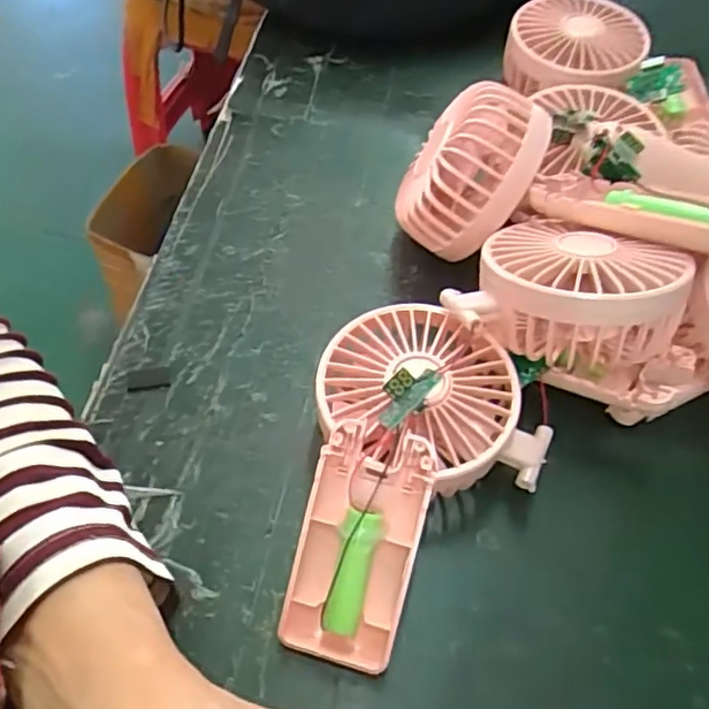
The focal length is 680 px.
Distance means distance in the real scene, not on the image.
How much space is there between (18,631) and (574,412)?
25.7cm

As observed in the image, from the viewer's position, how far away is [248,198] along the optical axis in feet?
1.380

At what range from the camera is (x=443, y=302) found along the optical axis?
319 mm

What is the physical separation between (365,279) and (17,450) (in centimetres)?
20.7

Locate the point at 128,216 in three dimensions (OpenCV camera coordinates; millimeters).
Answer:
(-348, -211, 1033)

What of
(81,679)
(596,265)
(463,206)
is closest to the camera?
(81,679)

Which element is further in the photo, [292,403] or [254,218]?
[254,218]

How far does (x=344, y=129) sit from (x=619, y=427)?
26.0 cm

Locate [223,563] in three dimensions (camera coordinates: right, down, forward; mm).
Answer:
(-58, 92, 295)

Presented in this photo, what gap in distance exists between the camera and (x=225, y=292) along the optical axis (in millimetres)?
377

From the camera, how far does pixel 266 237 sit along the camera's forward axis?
1.312ft

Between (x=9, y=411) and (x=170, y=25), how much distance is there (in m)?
0.862

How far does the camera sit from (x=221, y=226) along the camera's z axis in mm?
403

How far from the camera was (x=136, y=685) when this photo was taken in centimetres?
18.8

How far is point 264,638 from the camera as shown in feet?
0.916

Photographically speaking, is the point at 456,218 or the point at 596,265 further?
the point at 456,218

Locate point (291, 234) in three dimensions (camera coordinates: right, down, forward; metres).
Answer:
(-0.038, -0.072, 0.406)

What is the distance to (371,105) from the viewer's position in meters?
0.473

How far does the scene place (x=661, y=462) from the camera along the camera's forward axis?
0.341 metres

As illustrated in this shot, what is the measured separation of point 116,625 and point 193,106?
1343 mm

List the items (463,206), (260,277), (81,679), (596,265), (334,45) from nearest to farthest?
(81,679) → (596,265) → (463,206) → (260,277) → (334,45)

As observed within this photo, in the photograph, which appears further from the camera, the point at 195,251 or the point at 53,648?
the point at 195,251

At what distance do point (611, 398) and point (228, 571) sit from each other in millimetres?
188
